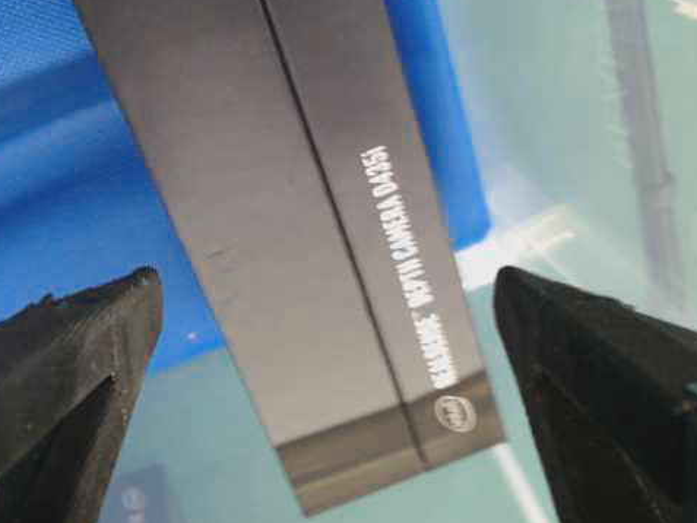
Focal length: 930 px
What's the depth of the spot at pixel <349, 479> in this frame?
[A] 0.20 m [B] 0.12 m
[A]
From the camera's viewpoint, is the spot at pixel <610, 47> closer in than the spot at pixel <586, 495>?
[A] No [B] Yes
[A]
Compute the depth of the spot at pixel <160, 306> in camera coordinates.
[A] 0.08 m [B] 0.36 m [C] 0.04 m [D] 0.17 m
[D]
i need the depth for the spot at pixel <424, 284>
[A] 0.09 m [B] 0.19 m
[B]
Find the distance between the spot at pixel <344, 121> and the camera.
[A] 0.28 m [B] 0.17 m
[B]
If you stretched a string from the spot at pixel <160, 306> straight to the spot at pixel <610, 47>, how long would it be?
[A] 0.13 m [B] 0.07 m
[A]
